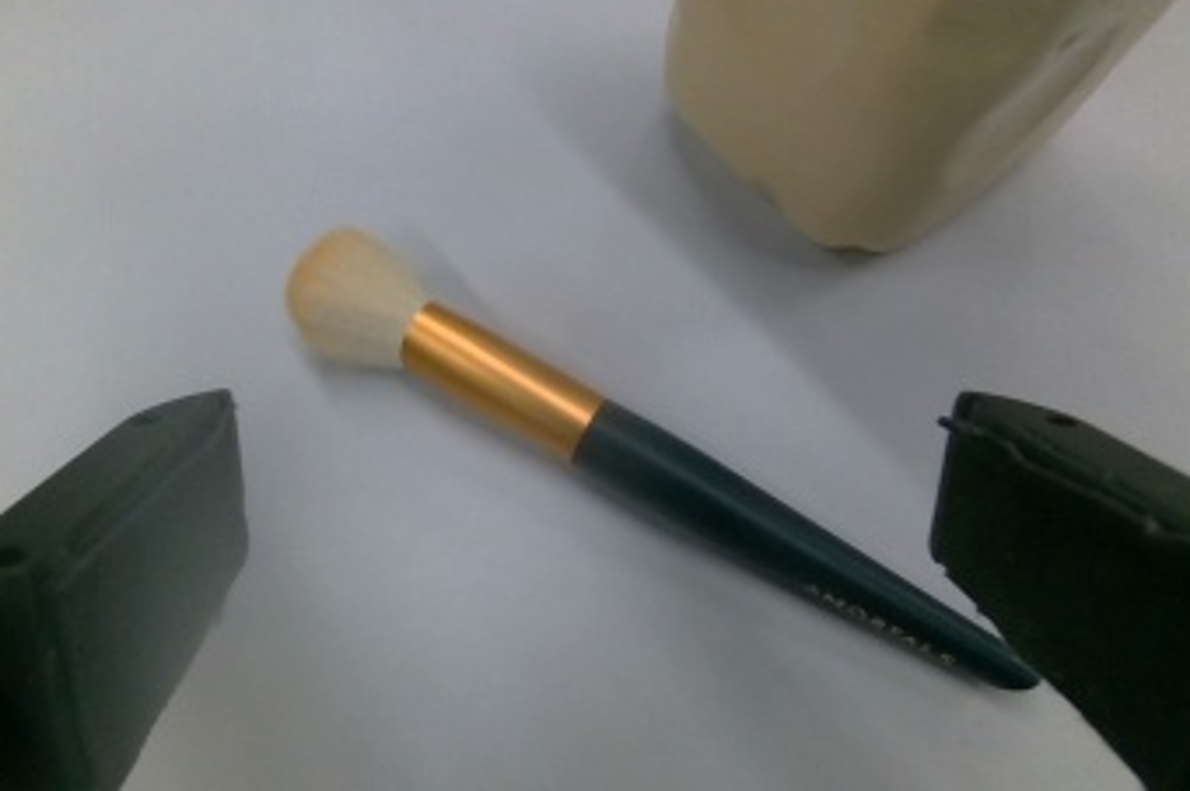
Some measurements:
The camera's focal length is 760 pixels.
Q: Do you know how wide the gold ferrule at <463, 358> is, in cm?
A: The gold ferrule at <463, 358> has a width of 1.7 centimetres.
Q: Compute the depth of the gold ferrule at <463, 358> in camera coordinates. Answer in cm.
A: Seen from the camera, the gold ferrule at <463, 358> lies at a depth of 17.2 centimetres.
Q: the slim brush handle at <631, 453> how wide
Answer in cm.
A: The true width of the slim brush handle at <631, 453> is 1.3 centimetres.
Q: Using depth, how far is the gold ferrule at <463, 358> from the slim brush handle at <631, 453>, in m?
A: Measured point to point, the gold ferrule at <463, 358> and the slim brush handle at <631, 453> are 0.043 metres apart.
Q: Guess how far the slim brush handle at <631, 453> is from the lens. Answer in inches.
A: From where the picture was taken, the slim brush handle at <631, 453> is about 6.4 inches away.
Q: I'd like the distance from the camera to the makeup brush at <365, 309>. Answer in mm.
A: The distance between the lens and the makeup brush at <365, 309> is 171 millimetres.
